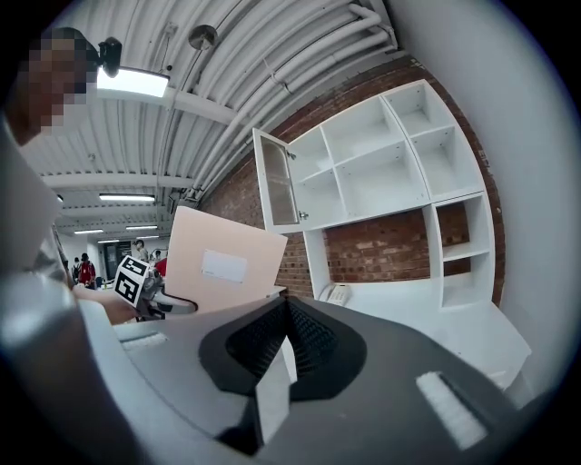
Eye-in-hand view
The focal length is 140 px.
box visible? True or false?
True
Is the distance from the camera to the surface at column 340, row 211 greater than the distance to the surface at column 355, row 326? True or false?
True
